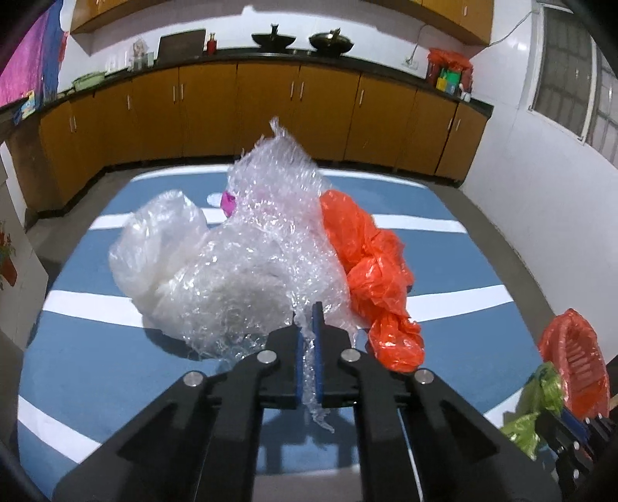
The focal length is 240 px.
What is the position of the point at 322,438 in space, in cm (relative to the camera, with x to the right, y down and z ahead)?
(0.9, 11.6, 11.4)

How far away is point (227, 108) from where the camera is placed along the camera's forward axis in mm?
1222

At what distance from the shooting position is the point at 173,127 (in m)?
1.229

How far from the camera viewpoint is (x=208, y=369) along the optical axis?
5.45 inches

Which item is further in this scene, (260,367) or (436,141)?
(436,141)

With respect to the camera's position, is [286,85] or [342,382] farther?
[286,85]

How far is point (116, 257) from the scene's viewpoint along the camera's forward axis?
109 millimetres

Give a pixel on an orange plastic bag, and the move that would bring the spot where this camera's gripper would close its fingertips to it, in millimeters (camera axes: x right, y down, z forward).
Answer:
[371, 266], offset (45, -25, 33)

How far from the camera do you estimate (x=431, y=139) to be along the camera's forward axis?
57.73 inches

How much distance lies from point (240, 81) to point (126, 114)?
847mm

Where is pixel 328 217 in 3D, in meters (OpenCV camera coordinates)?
(0.016, -0.027, 0.179)

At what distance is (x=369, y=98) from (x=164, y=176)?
142.2cm

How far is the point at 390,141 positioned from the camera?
1.485 metres

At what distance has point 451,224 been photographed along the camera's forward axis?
0.320 m

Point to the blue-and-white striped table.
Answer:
(97, 359)

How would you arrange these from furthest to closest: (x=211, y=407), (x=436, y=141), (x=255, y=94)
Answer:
(x=436, y=141), (x=255, y=94), (x=211, y=407)

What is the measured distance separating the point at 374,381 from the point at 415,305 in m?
0.156

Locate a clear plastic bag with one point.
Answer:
[155, 239]

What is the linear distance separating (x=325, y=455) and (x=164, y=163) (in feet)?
6.121

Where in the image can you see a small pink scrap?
[228, 202]

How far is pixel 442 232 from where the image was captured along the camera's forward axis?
29.9 centimetres
